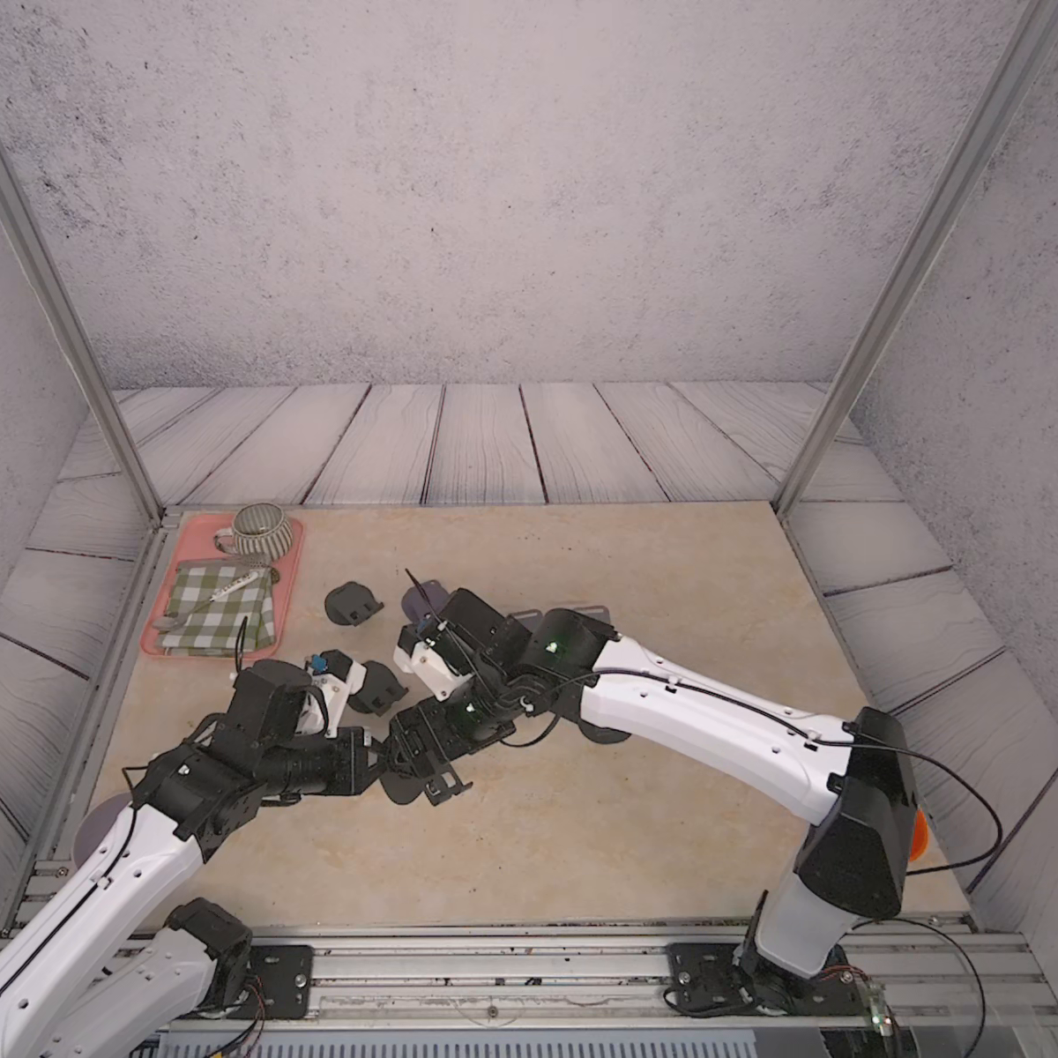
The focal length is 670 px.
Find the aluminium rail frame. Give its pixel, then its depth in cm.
(268, 982), 73.6 cm
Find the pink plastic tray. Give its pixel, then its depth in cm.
(195, 540), 120.4 cm
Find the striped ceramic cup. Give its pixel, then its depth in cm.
(265, 532), 110.3 cm
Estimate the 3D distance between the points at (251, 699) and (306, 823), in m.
0.364
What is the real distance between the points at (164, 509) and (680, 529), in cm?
96.2
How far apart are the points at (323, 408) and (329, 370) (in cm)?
7.2
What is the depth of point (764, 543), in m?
1.195
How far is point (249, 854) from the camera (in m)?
0.845
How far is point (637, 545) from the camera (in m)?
1.185
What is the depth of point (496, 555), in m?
1.161
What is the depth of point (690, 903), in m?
0.809
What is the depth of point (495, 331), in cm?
101.9
